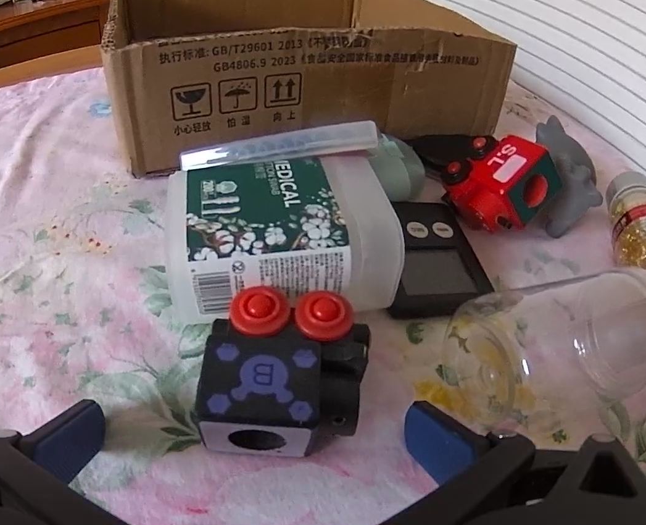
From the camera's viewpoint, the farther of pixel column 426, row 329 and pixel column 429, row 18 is pixel column 429, row 18.
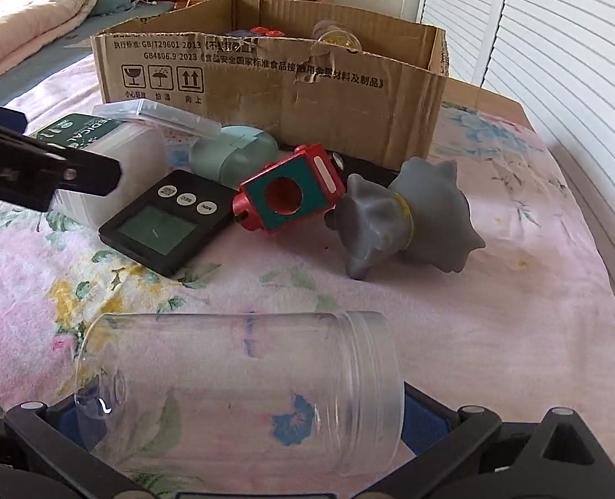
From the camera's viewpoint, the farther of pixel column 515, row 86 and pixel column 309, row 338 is pixel column 515, row 86.
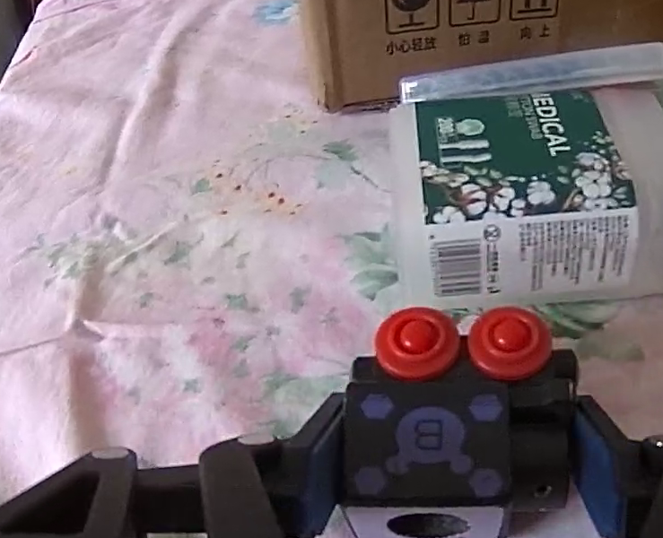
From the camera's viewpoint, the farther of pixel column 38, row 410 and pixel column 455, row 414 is pixel column 38, row 410.
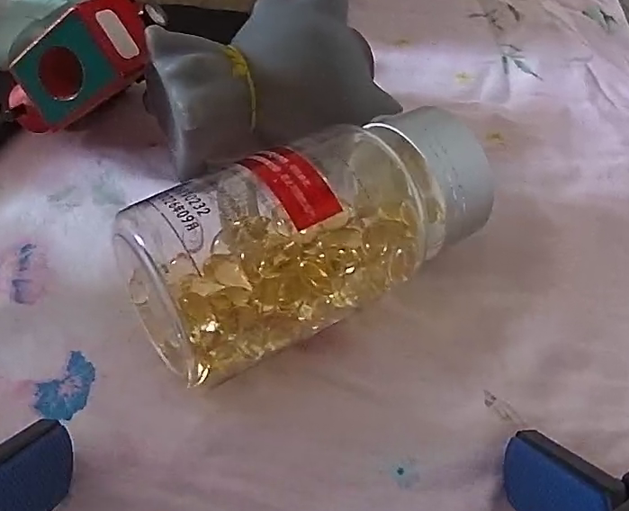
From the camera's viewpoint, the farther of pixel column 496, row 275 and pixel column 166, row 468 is pixel column 496, row 275.
